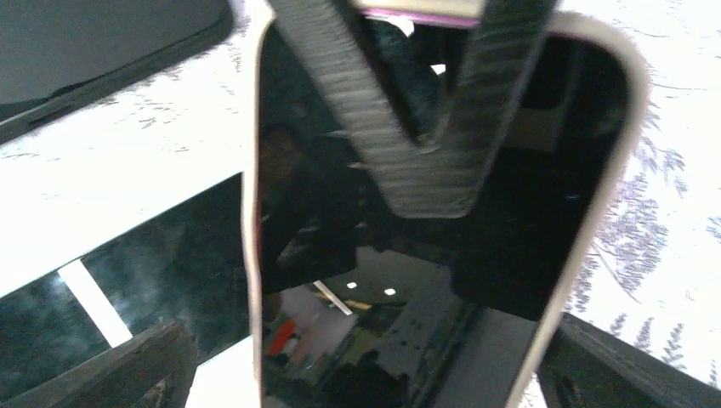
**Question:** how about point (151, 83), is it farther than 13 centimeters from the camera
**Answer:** Yes

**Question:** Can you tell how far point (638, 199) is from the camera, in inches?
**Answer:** 8.4 inches

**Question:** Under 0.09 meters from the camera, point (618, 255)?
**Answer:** No

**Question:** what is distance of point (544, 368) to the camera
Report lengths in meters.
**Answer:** 0.085 meters

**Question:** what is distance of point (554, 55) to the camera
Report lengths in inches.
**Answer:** 2.2 inches

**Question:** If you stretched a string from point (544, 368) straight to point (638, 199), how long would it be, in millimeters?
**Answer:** 180 millimeters

